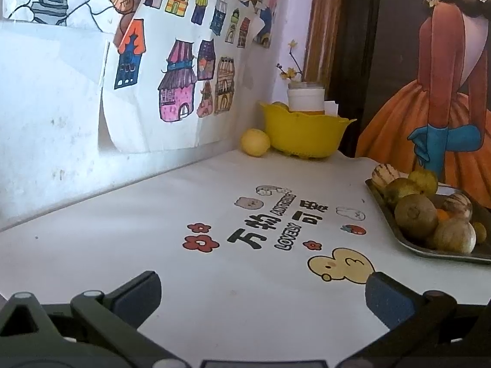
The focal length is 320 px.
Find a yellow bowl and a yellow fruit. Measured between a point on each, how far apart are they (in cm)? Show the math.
Yellow bowl: pixel (304, 135), depth ≈ 64.7 cm
Yellow fruit: pixel (254, 141), depth ≈ 62.3 cm
Difference across the image ≈ 10.4 cm
Depth difference = 64.7 − 62.3 = 2.4 cm
Distance = √(difference across the image² + depth difference²) = √(10.4² + 2.4²) = 10.7 cm
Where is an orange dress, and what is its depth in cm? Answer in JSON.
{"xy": [487, 172], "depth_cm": 87.9}
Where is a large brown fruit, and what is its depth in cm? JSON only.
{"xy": [415, 211], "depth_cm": 32.9}
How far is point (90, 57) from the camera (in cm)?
25.8
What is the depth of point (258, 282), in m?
0.233
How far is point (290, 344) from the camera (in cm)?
17.5
